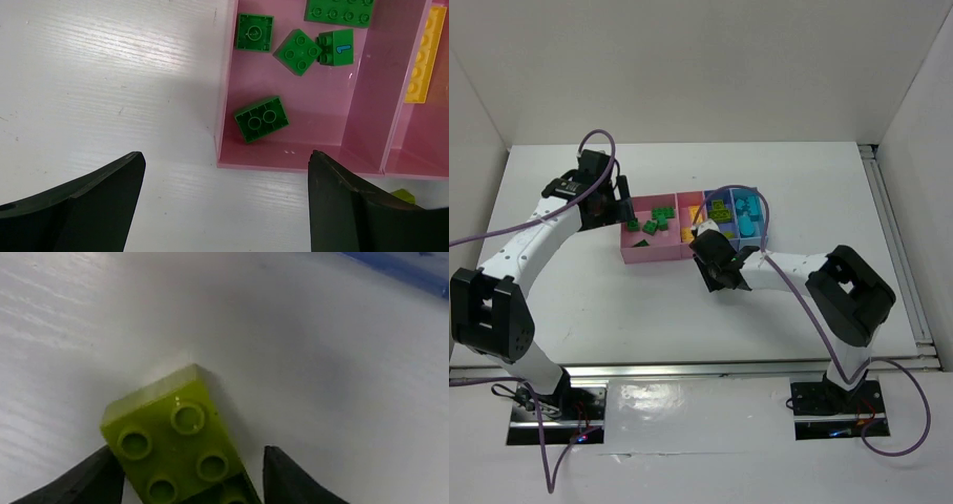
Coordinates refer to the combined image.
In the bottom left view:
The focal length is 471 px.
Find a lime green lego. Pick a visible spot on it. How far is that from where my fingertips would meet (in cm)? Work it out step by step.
Where the fingertips would meet: at (191, 457), depth: about 14.9 cm
Lime green lego: at (182, 464), depth: about 13.1 cm
Forward = object depth - fingertip depth = 13.1 - 14.9 = -1.8 cm
Right of the fingertips: about -0.2 cm
Down from the fingertips: about 0.0 cm
Total distance = sqrt(forward^2 + right^2 + down^2) = sqrt((-1.8)^2 + (-0.2)^2 + 0.0^2) = 1.8 cm
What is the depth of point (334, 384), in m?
0.150
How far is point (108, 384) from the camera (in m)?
0.143
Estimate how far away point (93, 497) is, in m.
0.111
